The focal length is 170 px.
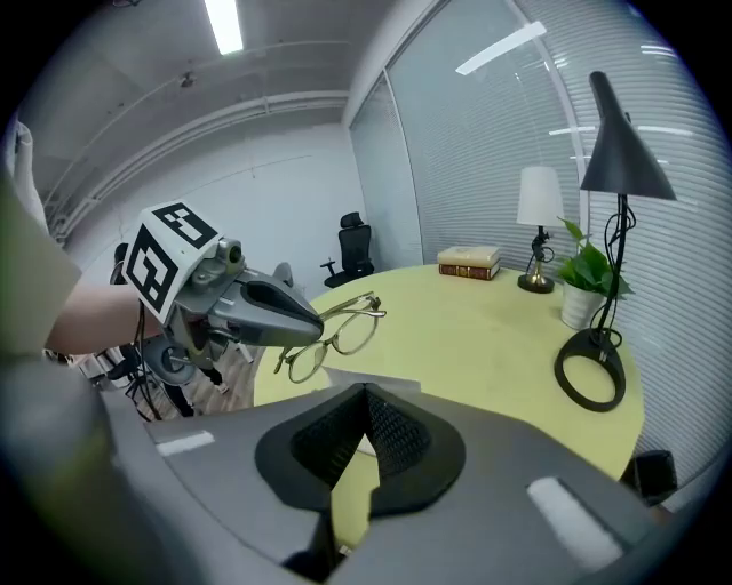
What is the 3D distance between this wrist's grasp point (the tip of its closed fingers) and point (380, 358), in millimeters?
243

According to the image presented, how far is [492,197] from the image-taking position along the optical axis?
27.39 inches

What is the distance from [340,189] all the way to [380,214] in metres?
0.812

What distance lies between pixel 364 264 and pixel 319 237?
2.718 feet

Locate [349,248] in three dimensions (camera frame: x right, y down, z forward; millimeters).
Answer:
(-224, -605, 2272)

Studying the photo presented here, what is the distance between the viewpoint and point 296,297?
19.2 centimetres

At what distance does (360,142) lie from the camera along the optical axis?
5.775 feet

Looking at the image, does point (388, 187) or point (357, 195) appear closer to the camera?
point (388, 187)

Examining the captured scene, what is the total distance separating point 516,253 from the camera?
670mm

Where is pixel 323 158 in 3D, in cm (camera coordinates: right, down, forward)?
(-61.1, -192.8, 205.1)

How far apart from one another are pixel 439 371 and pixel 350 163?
2.800m

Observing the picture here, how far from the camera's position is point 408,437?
6.4cm

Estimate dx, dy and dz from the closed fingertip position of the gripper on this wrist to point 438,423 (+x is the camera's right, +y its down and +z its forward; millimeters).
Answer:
(38, 2, -46)

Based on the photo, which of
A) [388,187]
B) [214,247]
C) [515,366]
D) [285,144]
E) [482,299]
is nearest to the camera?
[214,247]

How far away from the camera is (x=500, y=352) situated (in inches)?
10.66

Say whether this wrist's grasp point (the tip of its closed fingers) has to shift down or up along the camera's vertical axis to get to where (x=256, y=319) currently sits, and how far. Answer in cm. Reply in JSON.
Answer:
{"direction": "up", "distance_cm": 3.1}

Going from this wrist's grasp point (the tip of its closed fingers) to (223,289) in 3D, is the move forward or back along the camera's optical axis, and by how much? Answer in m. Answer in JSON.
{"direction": "forward", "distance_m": 0.022}

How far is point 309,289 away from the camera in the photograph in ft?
8.313

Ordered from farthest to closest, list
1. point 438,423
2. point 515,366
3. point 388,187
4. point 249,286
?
point 388,187 → point 515,366 → point 249,286 → point 438,423

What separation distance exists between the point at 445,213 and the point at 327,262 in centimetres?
182.7

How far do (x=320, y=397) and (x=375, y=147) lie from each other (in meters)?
2.177

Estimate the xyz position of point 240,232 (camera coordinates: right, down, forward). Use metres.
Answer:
(-1.727, -0.841, 2.003)

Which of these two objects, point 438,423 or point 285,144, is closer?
point 438,423

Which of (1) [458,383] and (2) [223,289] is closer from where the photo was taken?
(2) [223,289]

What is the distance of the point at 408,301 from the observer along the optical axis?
1.799ft

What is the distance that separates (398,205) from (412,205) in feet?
0.778

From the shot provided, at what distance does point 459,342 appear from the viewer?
0.326m
